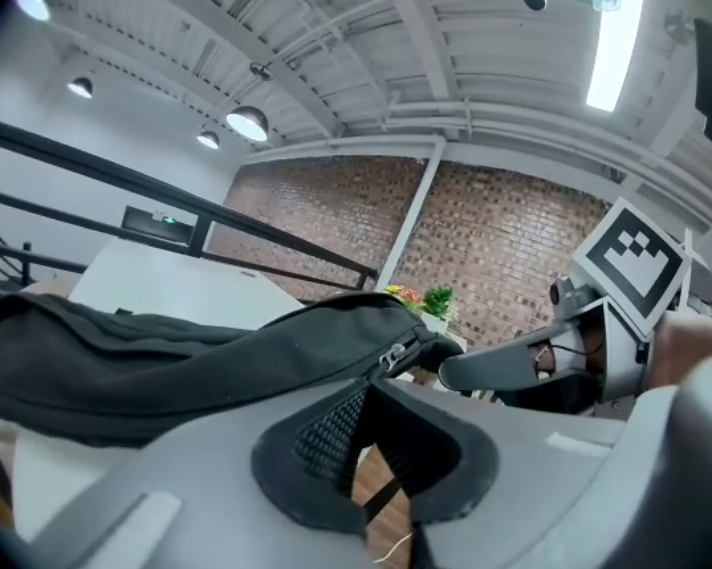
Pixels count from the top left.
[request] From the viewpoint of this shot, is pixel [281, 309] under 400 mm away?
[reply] Nope
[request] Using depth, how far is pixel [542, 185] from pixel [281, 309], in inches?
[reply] 89 in
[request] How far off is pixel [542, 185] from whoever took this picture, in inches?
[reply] 50 in
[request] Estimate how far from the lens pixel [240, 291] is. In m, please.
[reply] 0.57 m
